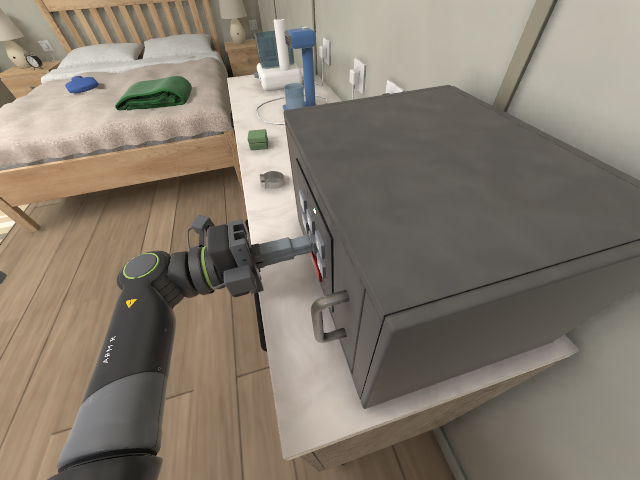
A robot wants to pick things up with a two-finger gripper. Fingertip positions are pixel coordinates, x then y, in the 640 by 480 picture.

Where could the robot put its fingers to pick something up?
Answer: [[258, 188], [287, 183]]

